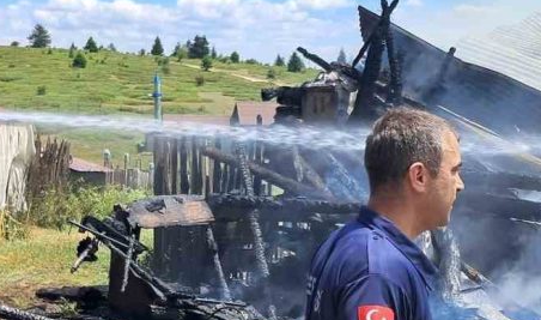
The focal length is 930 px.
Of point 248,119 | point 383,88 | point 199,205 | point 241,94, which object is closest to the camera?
point 199,205

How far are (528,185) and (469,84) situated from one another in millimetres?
2851

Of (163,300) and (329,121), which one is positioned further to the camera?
(329,121)

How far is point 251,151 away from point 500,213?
11.1 feet

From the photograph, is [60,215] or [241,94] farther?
[241,94]

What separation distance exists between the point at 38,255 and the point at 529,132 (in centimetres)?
678

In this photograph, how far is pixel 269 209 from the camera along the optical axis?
10415 millimetres

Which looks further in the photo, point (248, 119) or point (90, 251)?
point (248, 119)

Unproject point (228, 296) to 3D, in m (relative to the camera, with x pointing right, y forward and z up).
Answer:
(-0.47, 10.22, -1.51)

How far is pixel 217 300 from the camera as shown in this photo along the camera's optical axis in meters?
9.05

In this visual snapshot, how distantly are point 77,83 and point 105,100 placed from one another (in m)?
6.48

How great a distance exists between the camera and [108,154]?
82.3 feet

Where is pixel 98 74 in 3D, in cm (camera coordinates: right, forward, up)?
(-895, 4850, 441)

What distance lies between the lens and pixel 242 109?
1141 inches

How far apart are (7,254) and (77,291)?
3.27 meters

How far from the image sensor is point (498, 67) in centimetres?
1296

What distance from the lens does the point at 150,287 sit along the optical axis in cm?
851

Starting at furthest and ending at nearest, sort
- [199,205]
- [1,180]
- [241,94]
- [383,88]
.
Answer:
[241,94] > [1,180] > [383,88] > [199,205]

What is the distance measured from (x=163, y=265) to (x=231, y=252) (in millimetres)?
802

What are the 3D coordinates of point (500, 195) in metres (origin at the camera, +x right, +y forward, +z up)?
(2.57, 10.68, -0.41)

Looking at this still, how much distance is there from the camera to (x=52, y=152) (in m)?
16.1

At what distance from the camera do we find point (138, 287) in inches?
340

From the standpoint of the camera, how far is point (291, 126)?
42.9 feet
